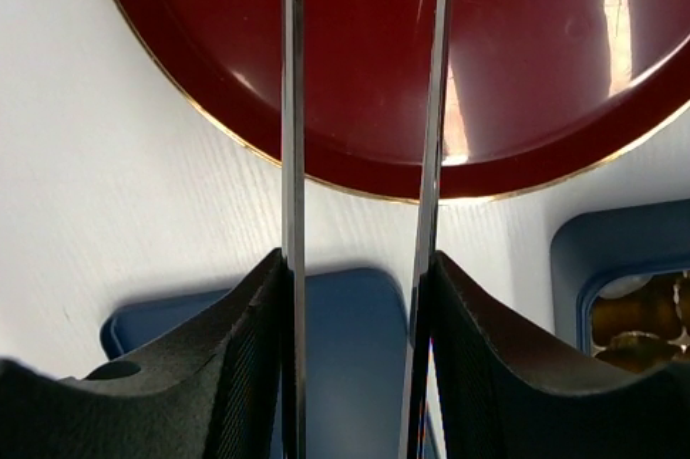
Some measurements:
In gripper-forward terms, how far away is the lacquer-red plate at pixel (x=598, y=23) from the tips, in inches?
5.5 in
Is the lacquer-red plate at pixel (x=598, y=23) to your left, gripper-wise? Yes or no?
no
